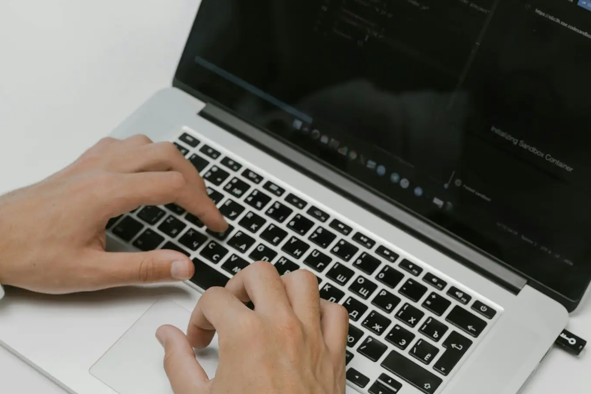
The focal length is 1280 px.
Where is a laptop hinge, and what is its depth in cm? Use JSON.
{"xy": [367, 198], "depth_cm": 93.9}
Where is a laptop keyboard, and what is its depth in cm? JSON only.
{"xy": [344, 266], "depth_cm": 89.5}
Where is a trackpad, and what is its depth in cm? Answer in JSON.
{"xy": [148, 366], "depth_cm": 84.4}
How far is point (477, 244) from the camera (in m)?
0.91
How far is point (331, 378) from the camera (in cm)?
81.7
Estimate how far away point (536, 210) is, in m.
0.88
